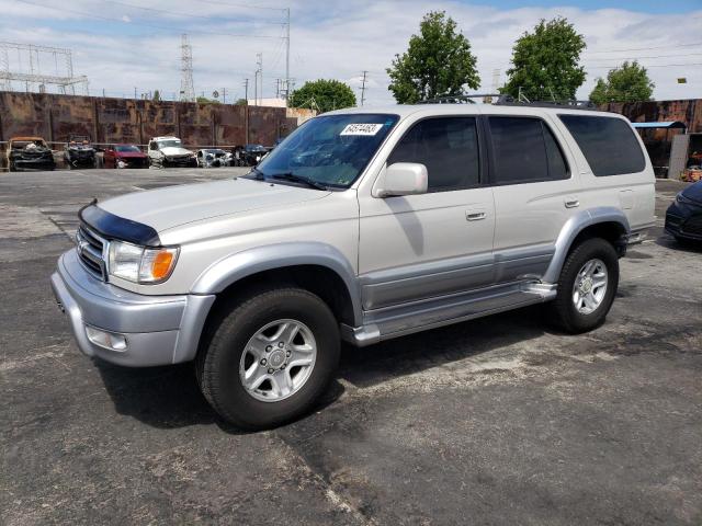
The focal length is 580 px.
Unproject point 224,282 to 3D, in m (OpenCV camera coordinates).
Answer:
(-0.64, 0.10, 2.93)

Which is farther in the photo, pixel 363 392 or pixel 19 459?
pixel 363 392

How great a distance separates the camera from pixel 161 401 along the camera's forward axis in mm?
3578

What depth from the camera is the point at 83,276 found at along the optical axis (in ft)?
10.8

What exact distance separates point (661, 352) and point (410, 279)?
2.34 metres

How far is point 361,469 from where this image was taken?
9.43 ft

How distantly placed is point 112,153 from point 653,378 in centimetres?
3049

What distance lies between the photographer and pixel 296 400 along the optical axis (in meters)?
3.30

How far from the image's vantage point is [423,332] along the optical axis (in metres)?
4.93

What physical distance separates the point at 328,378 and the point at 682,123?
93.7ft

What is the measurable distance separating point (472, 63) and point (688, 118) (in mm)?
15228

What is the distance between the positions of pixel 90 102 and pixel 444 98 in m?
34.0

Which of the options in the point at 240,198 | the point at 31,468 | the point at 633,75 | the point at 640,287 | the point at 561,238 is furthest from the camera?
the point at 633,75

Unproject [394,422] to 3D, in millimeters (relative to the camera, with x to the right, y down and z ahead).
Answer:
(250, 922, 3340)

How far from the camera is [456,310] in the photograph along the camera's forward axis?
3969mm

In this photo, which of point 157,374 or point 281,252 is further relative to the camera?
point 157,374

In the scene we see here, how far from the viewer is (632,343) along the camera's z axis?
475cm

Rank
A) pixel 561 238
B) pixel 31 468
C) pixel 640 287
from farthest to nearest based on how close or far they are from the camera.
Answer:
pixel 640 287 > pixel 561 238 > pixel 31 468

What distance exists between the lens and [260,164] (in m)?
4.46

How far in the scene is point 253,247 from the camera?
120 inches

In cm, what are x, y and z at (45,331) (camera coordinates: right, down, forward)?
(-252, 57, 477)

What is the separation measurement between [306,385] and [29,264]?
17.5 feet

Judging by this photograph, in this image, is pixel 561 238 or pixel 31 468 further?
pixel 561 238
